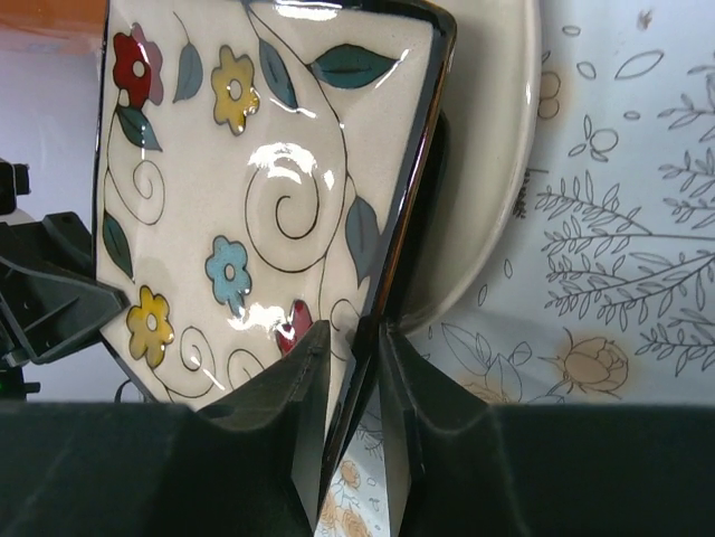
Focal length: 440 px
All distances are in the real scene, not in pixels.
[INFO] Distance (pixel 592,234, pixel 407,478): 9.3 centimeters.
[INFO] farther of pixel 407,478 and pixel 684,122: Pixel 684,122.
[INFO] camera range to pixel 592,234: 12.4 centimeters.
